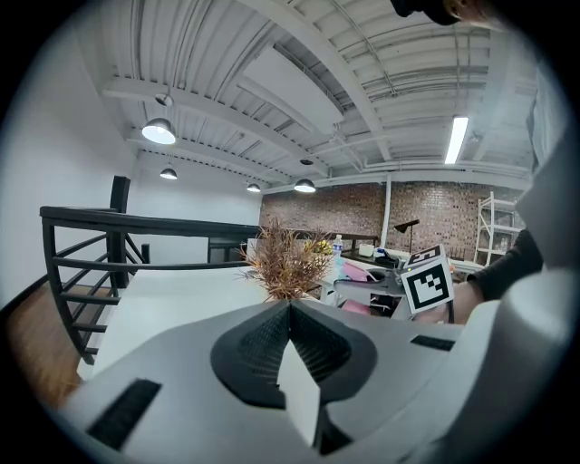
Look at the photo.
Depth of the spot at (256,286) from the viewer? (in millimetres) The depth is 581 millimetres.
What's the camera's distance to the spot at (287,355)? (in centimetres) Somewhere near 25.7 centimetres.
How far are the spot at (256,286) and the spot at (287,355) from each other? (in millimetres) Somewhere around 357 millimetres.
